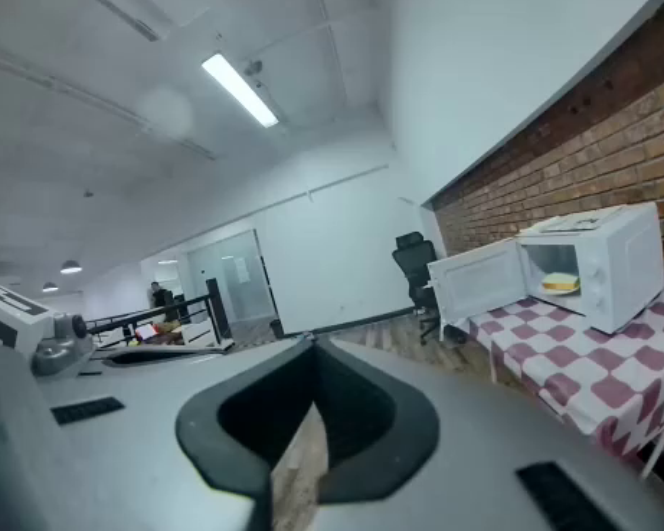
i need the depth for the spot at column 422, row 146

About 6.0 ft.

i need the depth for the spot at column 147, row 206

About 12.4 ft.

i need the depth for the spot at column 411, row 110

About 5.5 ft.

i need the depth for the spot at column 323, row 100

About 8.3 ft.

